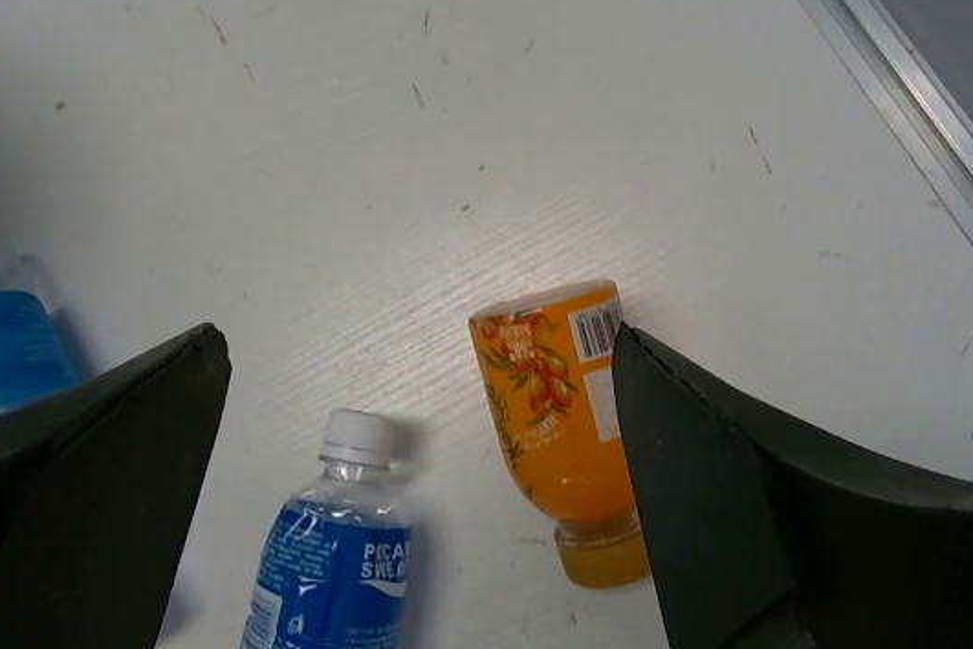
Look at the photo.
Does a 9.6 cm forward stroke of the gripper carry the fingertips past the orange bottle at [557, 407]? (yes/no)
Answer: Yes
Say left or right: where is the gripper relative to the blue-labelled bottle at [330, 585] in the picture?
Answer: right
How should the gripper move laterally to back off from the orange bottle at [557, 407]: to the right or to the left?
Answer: left
